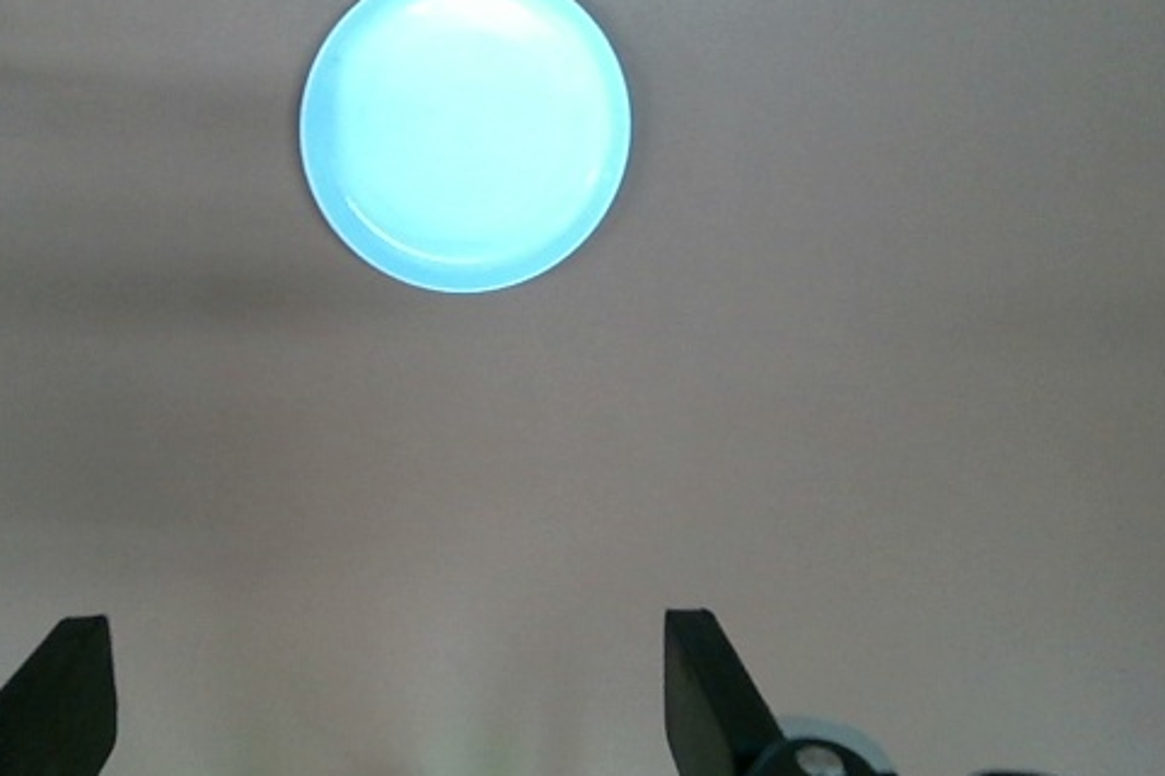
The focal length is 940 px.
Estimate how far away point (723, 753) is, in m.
0.115
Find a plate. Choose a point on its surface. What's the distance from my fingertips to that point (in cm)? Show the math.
Where the fingertips would meet: at (389, 629), depth ≈ 16.4 cm
Plate: at (462, 109), depth ≈ 52.9 cm
Forward = object depth − fingertip depth = 52.9 − 16.4 = 36.5 cm
Right of the fingertips ≈ 1.8 cm
Down from the fingertips ≈ -16.1 cm
Total distance = √(forward² + right² + down²) = √(36.5² + 1.8² + (-16.1)²) = 39.9 cm
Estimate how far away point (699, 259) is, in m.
0.563
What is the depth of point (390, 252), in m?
0.547
